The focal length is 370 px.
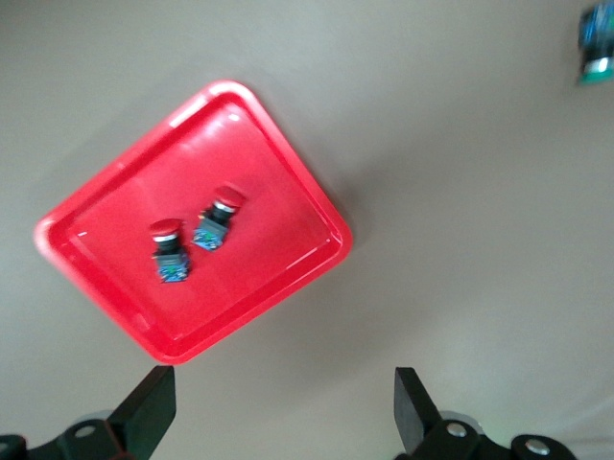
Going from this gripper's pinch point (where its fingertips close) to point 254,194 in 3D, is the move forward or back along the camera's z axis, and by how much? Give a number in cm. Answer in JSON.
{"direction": "forward", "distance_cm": 31.5}

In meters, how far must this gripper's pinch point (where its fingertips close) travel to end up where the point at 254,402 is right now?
0.495

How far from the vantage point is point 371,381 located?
596 millimetres

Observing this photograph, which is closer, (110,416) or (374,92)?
(110,416)

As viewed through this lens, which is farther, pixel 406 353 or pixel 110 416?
pixel 406 353

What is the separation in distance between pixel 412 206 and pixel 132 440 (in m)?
0.439

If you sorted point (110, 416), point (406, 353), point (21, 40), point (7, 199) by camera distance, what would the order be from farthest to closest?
1. point (406, 353)
2. point (7, 199)
3. point (21, 40)
4. point (110, 416)

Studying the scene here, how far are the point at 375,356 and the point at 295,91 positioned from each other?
40.3cm

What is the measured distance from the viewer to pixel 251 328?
1.819ft

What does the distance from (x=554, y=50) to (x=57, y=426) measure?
89.9cm

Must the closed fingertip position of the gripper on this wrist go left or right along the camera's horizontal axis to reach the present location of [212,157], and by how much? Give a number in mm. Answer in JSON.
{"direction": "left", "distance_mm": 111}

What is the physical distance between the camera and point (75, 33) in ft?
1.354

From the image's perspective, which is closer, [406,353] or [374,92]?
[374,92]

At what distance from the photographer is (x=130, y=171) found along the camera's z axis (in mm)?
455

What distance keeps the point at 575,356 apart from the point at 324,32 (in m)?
0.614

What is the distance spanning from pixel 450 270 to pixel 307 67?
334 mm

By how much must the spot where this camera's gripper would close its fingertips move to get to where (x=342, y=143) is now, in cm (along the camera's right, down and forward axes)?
(5.1, -17.6, 30.0)

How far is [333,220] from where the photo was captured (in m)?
0.478

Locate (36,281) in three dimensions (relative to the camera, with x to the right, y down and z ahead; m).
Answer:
(-0.383, 0.066, 0.516)

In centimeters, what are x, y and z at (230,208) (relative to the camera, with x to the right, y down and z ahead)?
(-10.1, -3.3, 47.3)

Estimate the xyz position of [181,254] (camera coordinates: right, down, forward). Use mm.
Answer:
(-170, 27, 491)

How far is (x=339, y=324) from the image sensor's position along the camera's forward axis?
0.556m

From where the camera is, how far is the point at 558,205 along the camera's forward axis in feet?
1.656

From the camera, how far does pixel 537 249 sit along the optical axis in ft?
1.724

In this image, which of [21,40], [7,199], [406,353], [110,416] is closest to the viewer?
[110,416]

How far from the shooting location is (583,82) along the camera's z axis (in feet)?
1.483

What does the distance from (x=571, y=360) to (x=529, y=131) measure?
0.384 meters
